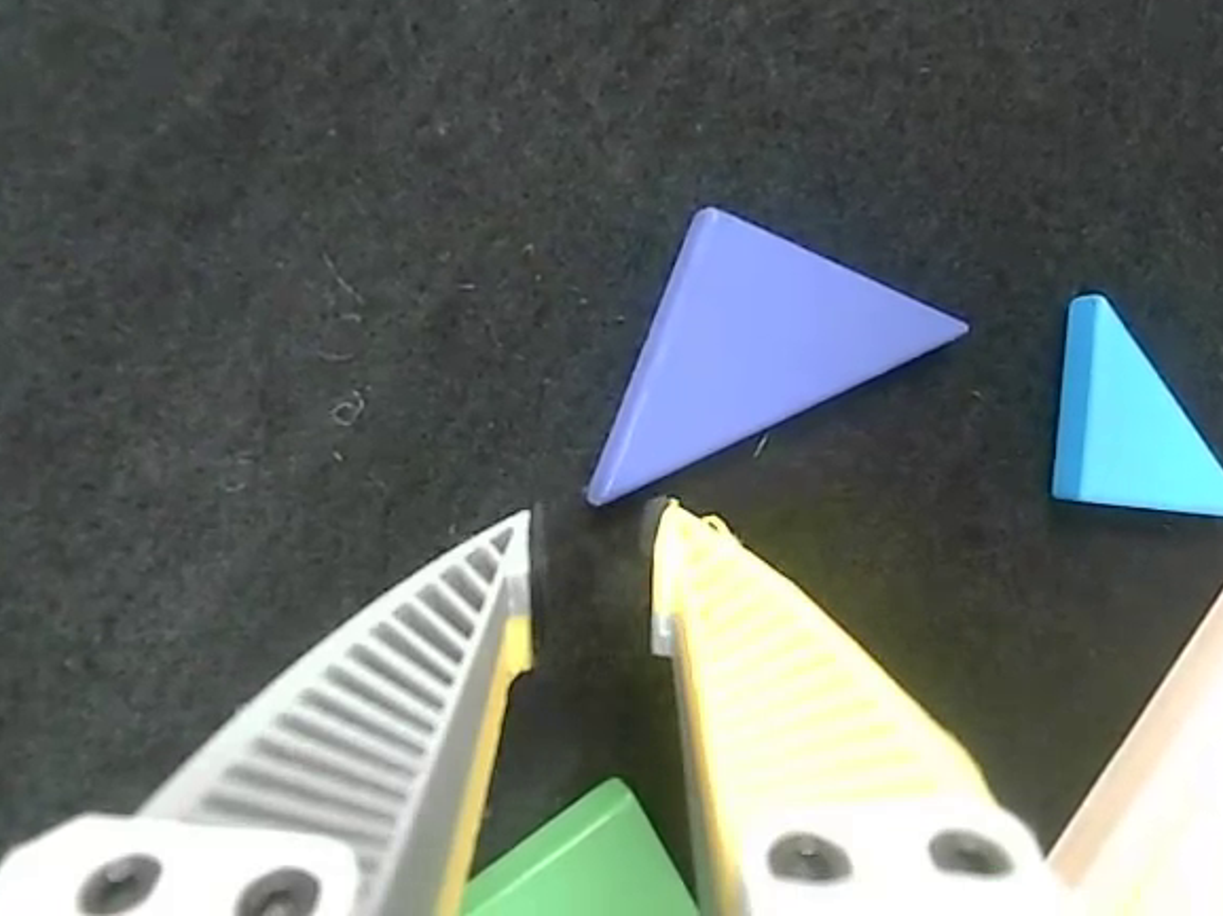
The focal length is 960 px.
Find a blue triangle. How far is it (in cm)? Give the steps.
Location: (764, 328)
Edge pixels: (690, 228), (780, 419)
Size in pixels = √((780 − 690)² + (419 − 228)²) = 211 px
True size ≈ 3.3 cm
Depth = focal length × true size / size in pixels = 960 × 3.3 / 211 = 15.0 cm
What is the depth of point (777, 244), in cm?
14.7
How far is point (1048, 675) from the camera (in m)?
0.17
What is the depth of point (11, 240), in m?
0.14
